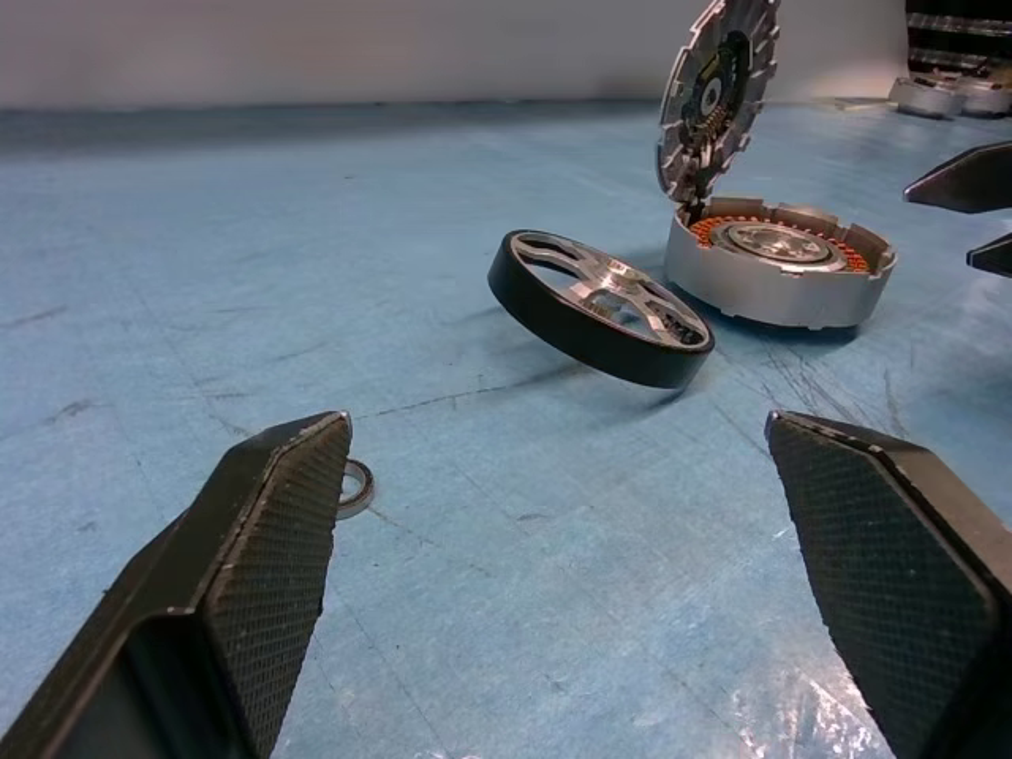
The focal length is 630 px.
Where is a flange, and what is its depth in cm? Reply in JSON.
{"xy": [585, 301], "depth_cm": 20.0}
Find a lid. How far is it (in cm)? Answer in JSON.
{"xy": [725, 67], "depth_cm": 26.2}
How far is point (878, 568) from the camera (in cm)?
7.5
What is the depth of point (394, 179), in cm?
39.1
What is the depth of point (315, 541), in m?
0.089
